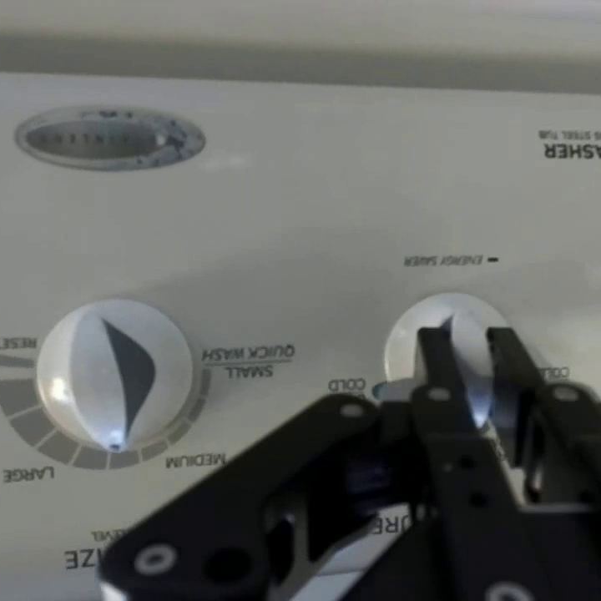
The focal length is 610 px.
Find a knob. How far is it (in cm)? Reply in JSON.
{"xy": [116, 357], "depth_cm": 14.7}
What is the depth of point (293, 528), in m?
0.101
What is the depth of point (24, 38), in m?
0.185
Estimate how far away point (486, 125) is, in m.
0.192
